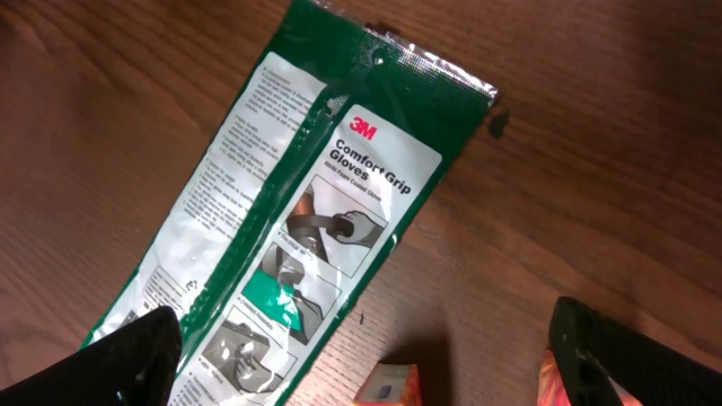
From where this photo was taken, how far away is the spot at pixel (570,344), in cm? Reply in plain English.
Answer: The depth is 8.6 centimetres.
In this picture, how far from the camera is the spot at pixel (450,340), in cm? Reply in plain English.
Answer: It's roughly 20.4 centimetres from the lens.
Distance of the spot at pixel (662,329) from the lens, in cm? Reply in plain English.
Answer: It's 18.1 centimetres away.
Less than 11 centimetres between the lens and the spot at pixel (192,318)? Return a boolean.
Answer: false
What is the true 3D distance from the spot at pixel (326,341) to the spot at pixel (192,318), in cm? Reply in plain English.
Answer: My estimate is 8.8 centimetres.
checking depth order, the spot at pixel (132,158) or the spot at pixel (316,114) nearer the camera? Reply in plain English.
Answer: It looks like the spot at pixel (316,114) is nearer.
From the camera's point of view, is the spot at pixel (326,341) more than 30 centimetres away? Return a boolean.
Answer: false
